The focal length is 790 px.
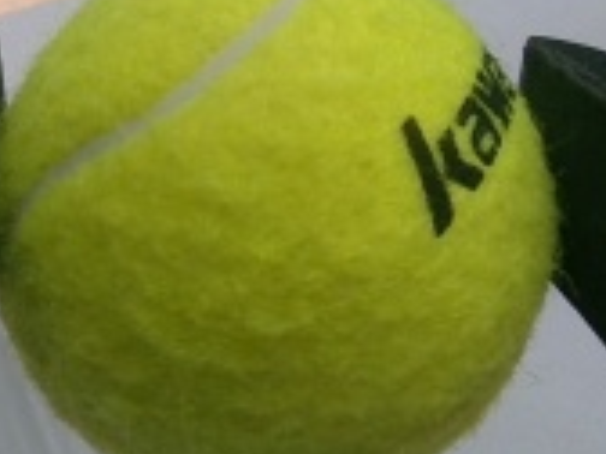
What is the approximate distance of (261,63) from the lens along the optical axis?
0.260ft

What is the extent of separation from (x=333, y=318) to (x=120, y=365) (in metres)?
0.02

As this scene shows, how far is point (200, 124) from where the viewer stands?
0.08 metres

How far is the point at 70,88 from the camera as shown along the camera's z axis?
8.4 centimetres

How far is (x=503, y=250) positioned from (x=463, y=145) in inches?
0.49

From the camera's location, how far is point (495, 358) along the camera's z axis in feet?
0.30

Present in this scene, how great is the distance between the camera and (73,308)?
84 millimetres

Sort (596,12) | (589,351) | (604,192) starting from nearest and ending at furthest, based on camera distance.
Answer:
(604,192) < (589,351) < (596,12)

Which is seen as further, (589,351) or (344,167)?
(589,351)

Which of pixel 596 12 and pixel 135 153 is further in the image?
pixel 596 12

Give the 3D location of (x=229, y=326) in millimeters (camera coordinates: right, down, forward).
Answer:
(-8, 10, 79)

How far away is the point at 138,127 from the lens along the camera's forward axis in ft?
0.26

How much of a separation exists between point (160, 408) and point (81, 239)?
20 millimetres

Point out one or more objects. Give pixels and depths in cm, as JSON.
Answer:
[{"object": "round ball", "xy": [265, 221], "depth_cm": 7.7}]

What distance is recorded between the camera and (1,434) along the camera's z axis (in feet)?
0.77

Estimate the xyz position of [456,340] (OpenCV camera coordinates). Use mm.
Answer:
(16, 12, 86)

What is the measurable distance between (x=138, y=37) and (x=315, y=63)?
20mm

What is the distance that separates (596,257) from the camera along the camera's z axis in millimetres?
101
